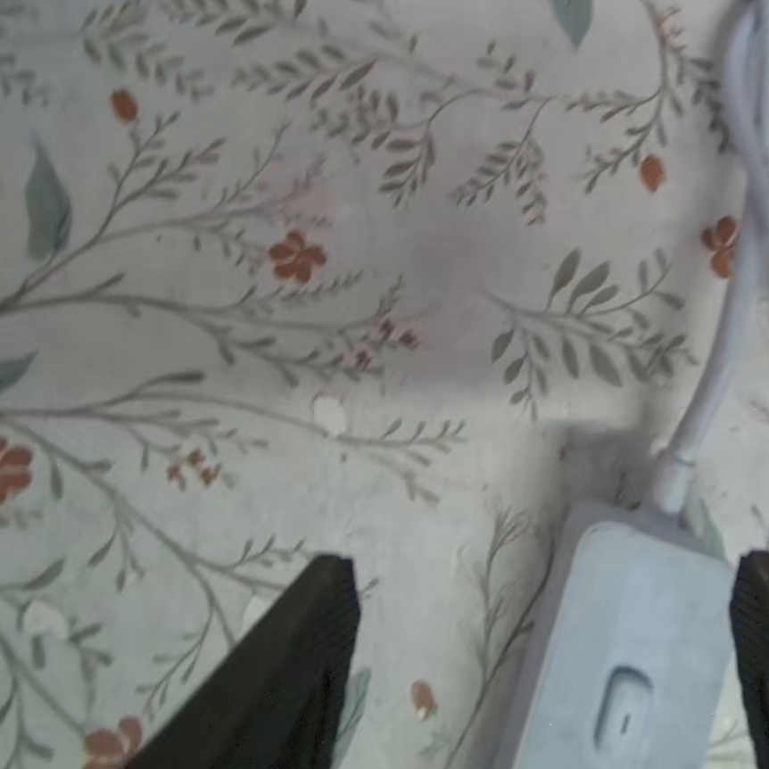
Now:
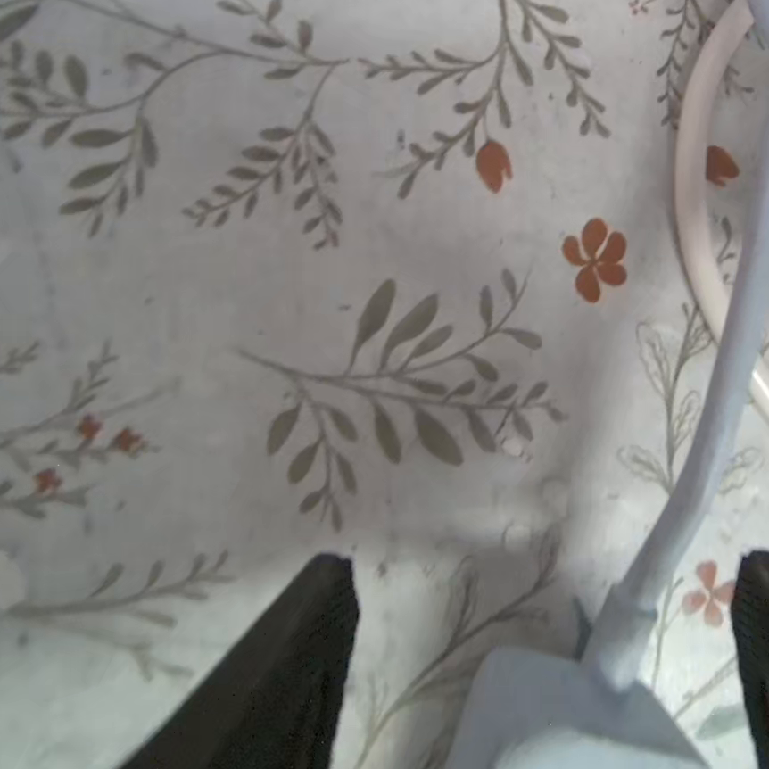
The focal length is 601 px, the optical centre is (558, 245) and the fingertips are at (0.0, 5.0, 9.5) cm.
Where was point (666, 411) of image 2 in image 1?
out of view
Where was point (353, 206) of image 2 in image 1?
[554, 197]
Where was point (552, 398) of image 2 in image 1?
[689, 347]
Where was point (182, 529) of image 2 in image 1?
[437, 402]
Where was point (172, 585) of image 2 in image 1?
[429, 438]
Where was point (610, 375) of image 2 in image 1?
[733, 334]
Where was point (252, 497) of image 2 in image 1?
[481, 388]
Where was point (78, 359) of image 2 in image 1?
[383, 283]
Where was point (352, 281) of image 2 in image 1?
[552, 248]
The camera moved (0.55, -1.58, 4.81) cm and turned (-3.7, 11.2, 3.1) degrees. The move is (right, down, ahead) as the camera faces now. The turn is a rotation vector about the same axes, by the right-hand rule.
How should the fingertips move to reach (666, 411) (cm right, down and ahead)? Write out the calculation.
In image 1: out of view, so can't triangulate
Depth ≈ 13.4 cm
Right of the camera ≈ 2.4 cm
Down from the camera ≈ 3.5 cm
Offset = (right, down, depth) - fingertips = (2.4, 3.5, 13.4) - (0.0, 5.0, 9.5) = (2.4, -1.5, 3.9) cm
Would closing now pinch that exact spot? no
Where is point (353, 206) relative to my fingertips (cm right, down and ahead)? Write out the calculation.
In image 1: (554, 197)
Lens distortion: small
With the camera's turn undone = (554, 197) rotated by (3.7, -11.2, -3.1) degrees = (431, 160)
Shift in x = 431 - 353 = 78 px
Pixels from centre = 431 - 558 = -127 px
Depth = (focal length × move right - pixels from centre × move ahead) / shift = (601 × 0.55 - (-127) × 4.81) / 78 = (330.55 - (-610.87)) / 78 = 941.42 / 78 = 12.1 cm
Right of the camera = (x - centre x) × depth / focal length = (353 - 558) × 12.1 / 601 = -4.1 cm
Down from the camera = (y - centre y) × depth / focal length = (206 - 245) × 12.1 / 601 = -0.8 cm
Offset = (right, down, depth) - fingertips = (-4.1, -0.8, 12.1) - (0.0, 5.0, 9.5) = (-4.1, -5.8, 2.6) cm
Would closing now pinch that exact spot? no
